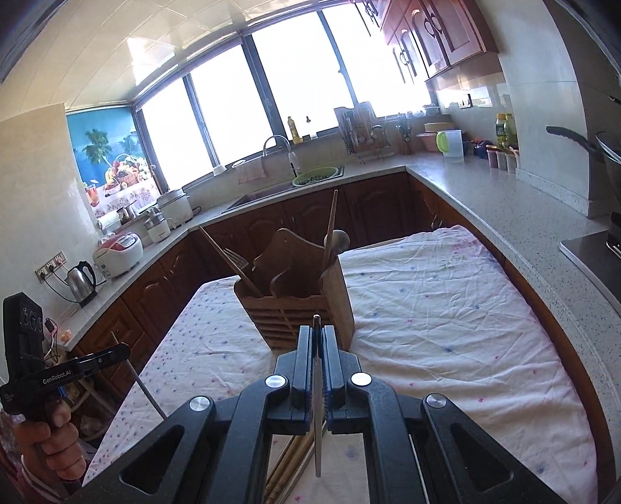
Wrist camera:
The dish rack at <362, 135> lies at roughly five feet from the camera.
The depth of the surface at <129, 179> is six feet.
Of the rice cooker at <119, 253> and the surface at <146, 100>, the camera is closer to the rice cooker at <119, 253>.
